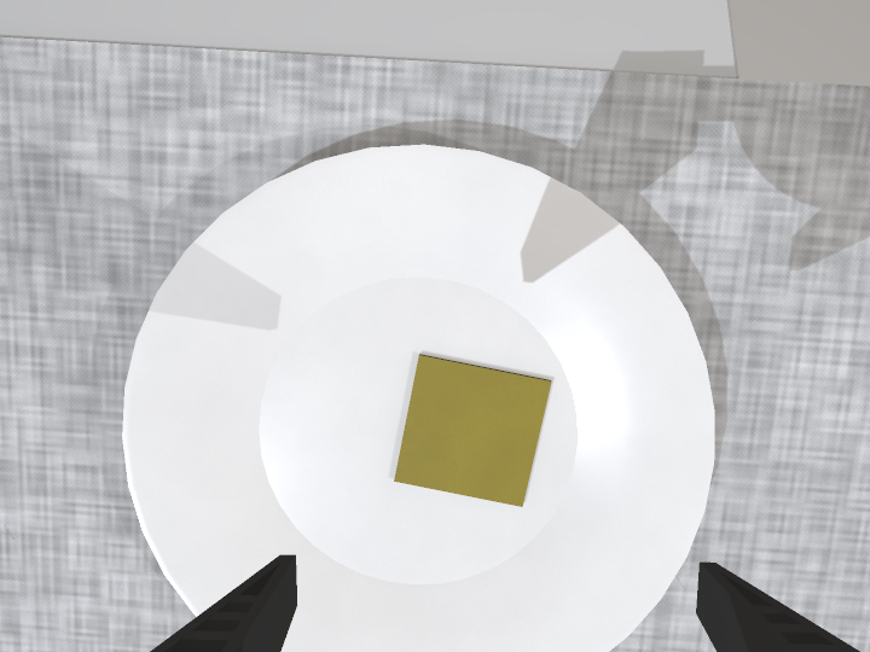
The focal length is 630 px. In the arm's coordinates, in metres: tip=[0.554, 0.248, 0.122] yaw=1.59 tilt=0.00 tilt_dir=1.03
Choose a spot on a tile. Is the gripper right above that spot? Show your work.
Tile: at (471, 430)
Where the gripper would land: (476, 426)
Offset right in the picture ≈ -0.002 m
Offset up in the picture ≈ -0.002 m
Picture right, in the arm's axes = (cos(yaw), sin(yaw)) = (cos(1.59), sin(1.59)) = (-0.019, 1.000)
Picture up, in the arm's axes = (-sin(yaw), cos(yaw)) = (-1.000, -0.019)
Move = offset right × picture right + offset up × picture up = -0.002 × (-0.019, 1.000) + (-0.002) × (-1.000, -0.019) = (0.002, -0.002) m
Target = tip + move = (0.554, 0.248) + (0.002, -0.002) = (0.556, 0.246) m
Distance to move = √(0.002² + (-0.002)²) = 0.003 m
Lined up (within 0.02 m)? 0.003 < 0.02, so yes
